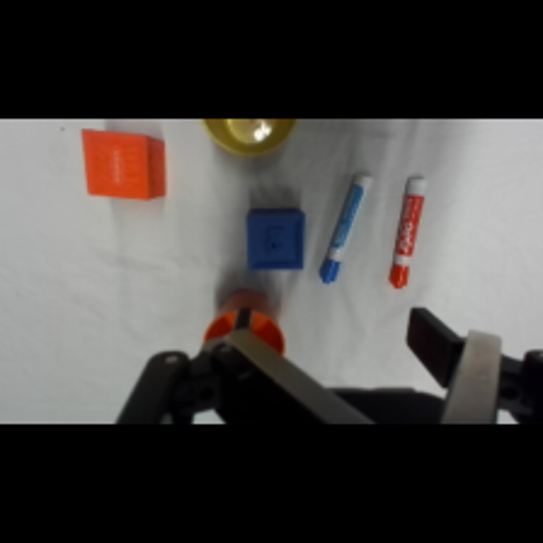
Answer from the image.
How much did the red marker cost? The photo can't show what the red marker cost.
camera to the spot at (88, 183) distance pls 0.270 m.
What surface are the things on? A white cloth-like surface
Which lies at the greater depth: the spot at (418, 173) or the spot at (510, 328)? The spot at (510, 328).
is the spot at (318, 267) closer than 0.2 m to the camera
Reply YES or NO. NO.
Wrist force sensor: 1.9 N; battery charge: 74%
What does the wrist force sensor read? The wrist force sensor reads 1.9 N.
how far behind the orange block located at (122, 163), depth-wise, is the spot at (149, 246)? 0.073 m.
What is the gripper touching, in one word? Cup
